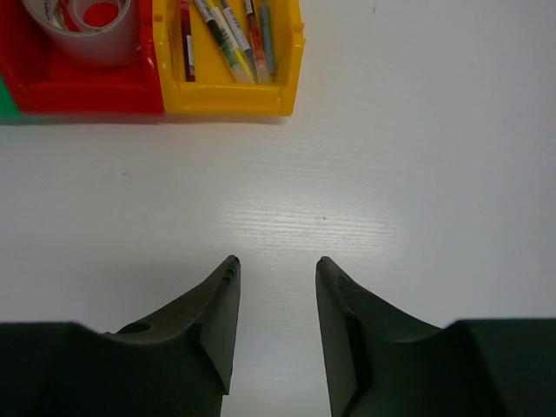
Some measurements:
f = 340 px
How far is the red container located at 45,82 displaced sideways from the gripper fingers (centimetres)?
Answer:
18.9 to the left
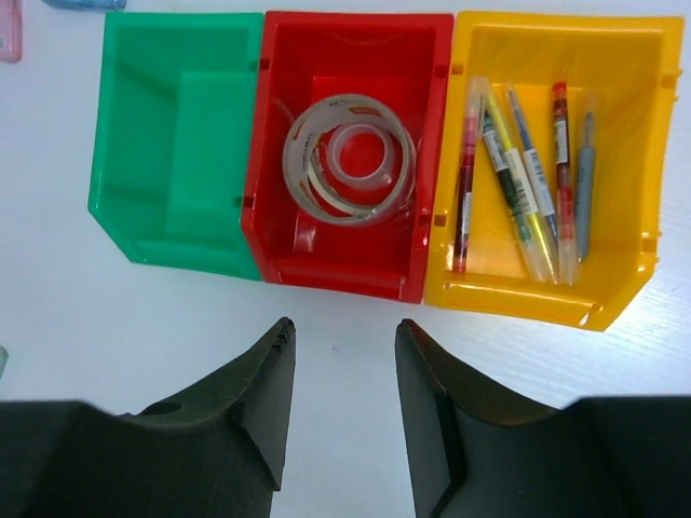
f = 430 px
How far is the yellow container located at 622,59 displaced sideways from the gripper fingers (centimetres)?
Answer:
16.1 to the right
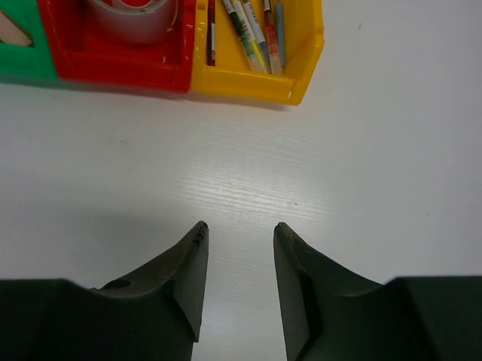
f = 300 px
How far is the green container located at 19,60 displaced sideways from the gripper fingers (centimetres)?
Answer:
19.2 to the left
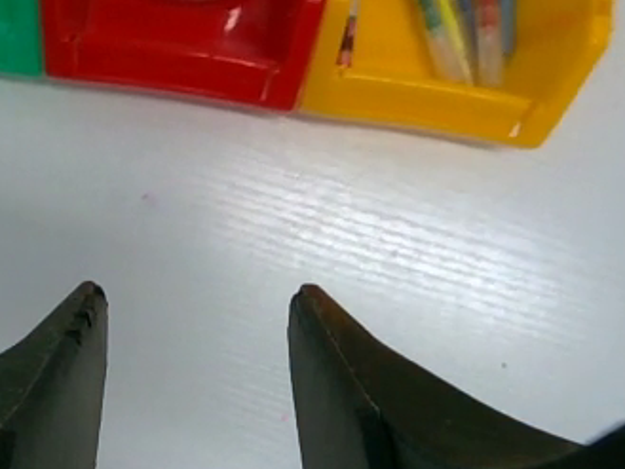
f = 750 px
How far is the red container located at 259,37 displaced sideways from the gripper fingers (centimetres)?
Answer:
3.0 to the right
